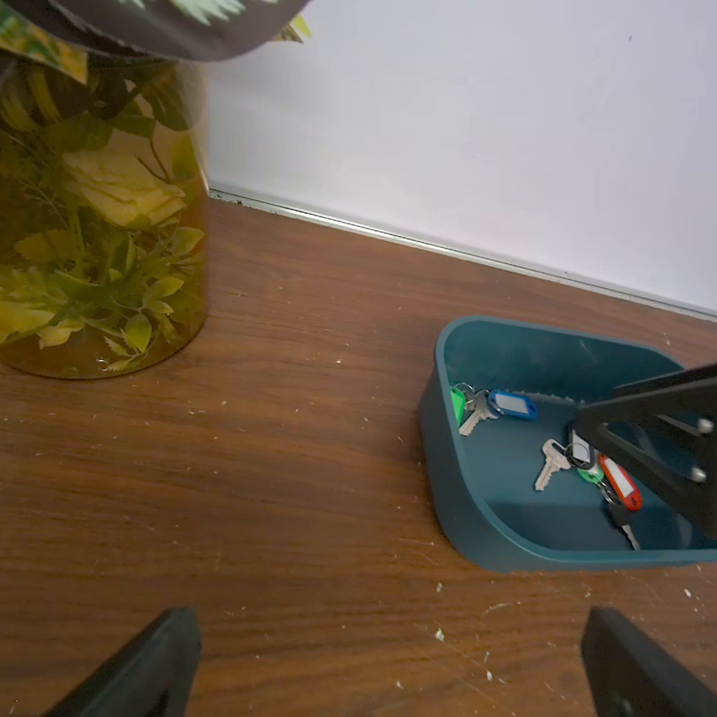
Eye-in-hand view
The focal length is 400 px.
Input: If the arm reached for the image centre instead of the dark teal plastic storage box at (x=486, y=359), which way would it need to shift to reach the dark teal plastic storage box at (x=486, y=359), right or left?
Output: right
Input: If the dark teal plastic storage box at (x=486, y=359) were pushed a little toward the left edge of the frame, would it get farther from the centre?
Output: no
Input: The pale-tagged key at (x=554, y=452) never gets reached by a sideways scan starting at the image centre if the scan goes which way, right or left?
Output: left
